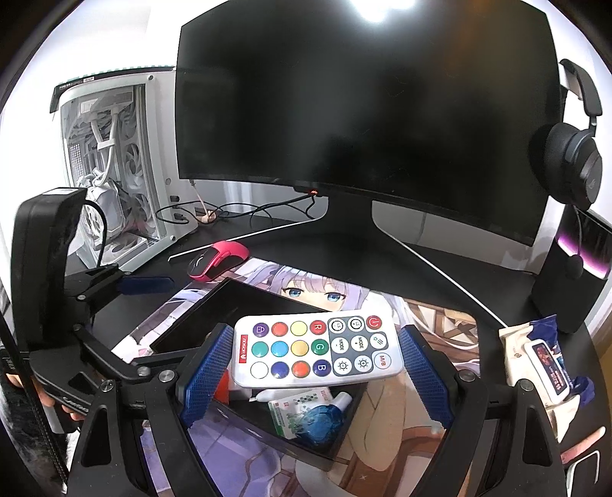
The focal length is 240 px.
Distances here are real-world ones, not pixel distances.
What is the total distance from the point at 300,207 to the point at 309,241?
11.6 centimetres

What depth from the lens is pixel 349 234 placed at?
475mm

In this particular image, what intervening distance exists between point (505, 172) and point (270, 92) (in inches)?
12.12

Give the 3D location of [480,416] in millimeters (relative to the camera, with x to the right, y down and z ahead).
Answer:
(50, 46, 47)

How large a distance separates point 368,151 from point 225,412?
0.293 meters

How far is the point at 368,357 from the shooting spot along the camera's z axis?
105mm

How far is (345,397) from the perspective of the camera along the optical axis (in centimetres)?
17.0

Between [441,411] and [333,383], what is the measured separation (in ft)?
0.168

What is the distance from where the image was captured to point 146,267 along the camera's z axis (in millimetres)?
390

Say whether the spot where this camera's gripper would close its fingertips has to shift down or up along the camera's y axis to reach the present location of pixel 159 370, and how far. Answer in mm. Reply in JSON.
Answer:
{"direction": "down", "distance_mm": 20}

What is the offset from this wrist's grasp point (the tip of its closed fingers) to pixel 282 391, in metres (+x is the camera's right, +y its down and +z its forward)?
(-0.031, 0.074, 0.056)

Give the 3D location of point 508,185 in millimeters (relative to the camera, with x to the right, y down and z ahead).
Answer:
(219, -92, 189)

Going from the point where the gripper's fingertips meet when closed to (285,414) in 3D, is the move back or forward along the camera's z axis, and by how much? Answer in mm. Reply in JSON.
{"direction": "forward", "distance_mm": 38}

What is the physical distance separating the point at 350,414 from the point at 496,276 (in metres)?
0.402

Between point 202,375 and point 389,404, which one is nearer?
point 202,375

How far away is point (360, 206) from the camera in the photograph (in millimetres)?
439

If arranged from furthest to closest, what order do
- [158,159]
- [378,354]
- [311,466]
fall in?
[158,159] > [311,466] > [378,354]

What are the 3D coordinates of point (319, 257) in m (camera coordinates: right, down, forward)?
(0.006, -0.016, 0.411)

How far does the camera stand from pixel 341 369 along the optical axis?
10.2cm

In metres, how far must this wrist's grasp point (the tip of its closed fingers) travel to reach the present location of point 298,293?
0.205

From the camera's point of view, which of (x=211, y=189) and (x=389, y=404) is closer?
(x=389, y=404)

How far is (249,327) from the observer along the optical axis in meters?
0.116

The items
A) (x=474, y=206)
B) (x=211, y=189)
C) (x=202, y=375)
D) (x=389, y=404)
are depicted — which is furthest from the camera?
(x=211, y=189)

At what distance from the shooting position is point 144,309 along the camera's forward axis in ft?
0.963

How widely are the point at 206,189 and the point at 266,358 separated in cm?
66.9

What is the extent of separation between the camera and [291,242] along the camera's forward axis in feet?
1.497

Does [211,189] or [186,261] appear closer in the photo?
[186,261]
